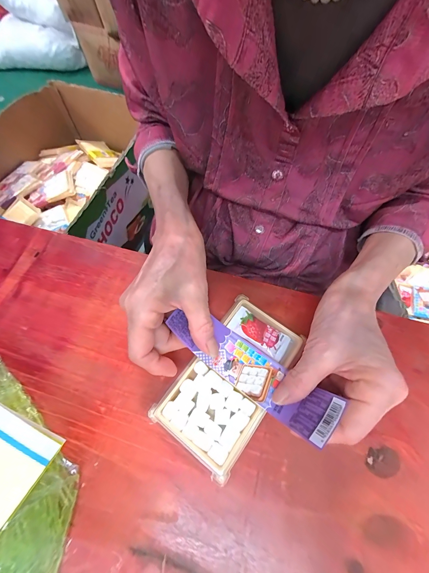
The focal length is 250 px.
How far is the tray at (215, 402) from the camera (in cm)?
21.9
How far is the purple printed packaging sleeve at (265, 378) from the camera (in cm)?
20.4
